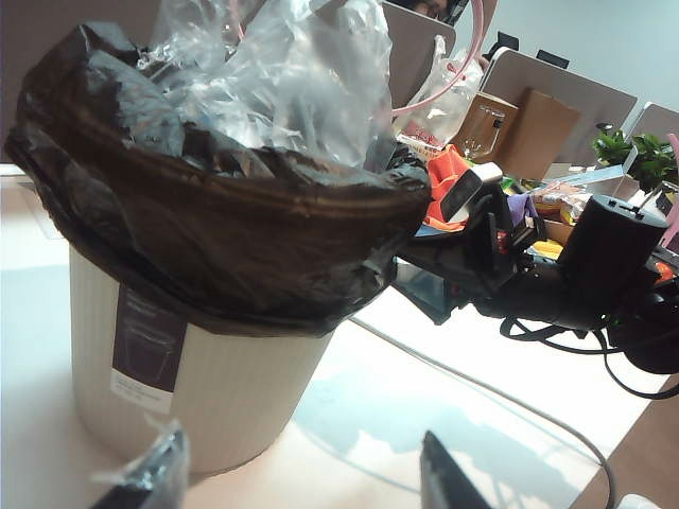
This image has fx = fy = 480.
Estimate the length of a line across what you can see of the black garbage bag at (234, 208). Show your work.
Real size: about 24.2 cm
Opposite edges: (16, 116), (391, 275)
Size in the image = sqrt((391 - 16)^2 + (275 - 116)^2) = 407 px
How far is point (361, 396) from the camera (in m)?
0.50
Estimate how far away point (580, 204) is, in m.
1.01
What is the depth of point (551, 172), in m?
1.67
